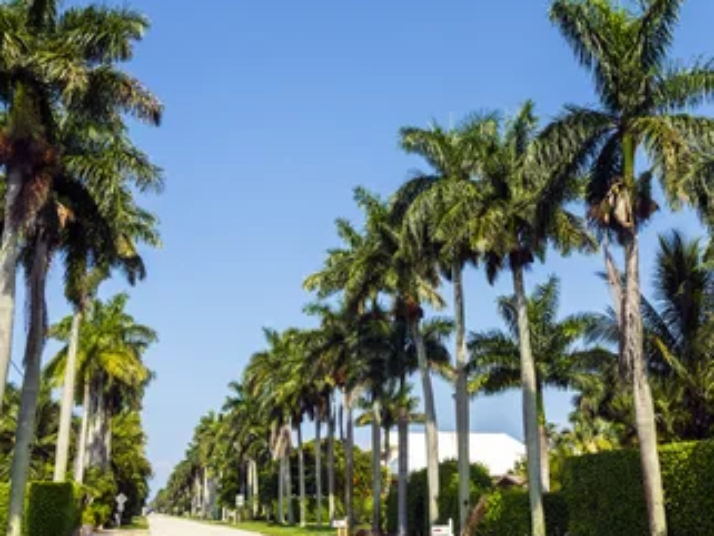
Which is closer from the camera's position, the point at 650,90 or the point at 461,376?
the point at 650,90

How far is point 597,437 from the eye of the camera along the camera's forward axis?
70.6m

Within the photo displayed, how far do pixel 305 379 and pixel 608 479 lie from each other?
97.2 ft

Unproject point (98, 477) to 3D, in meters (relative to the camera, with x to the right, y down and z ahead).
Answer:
(-15.82, 12.91, 55.88)

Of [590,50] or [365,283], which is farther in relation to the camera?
[365,283]

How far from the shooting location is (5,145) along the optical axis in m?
24.0

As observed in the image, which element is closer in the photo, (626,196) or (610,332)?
(626,196)

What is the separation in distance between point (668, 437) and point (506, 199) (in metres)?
14.3

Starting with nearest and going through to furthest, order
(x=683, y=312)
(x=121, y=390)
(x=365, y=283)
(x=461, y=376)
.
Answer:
(x=683, y=312)
(x=461, y=376)
(x=365, y=283)
(x=121, y=390)

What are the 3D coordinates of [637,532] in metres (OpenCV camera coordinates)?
(7.75, 7.31, 23.67)

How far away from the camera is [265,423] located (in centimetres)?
7653

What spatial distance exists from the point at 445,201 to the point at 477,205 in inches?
87.6

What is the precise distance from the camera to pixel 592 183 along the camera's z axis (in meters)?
24.4

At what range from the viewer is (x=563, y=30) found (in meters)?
24.1

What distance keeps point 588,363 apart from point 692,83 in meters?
15.4

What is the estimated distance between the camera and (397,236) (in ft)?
129

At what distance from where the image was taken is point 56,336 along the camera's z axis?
5422 cm

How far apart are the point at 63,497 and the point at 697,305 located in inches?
991

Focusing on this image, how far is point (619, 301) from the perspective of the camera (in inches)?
973

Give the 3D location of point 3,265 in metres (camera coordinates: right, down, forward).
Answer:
(-9.31, -0.07, 24.10)

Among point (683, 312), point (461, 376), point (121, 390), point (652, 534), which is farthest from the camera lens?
point (121, 390)

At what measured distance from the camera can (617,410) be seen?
38.6 m

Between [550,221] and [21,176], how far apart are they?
15.2 m
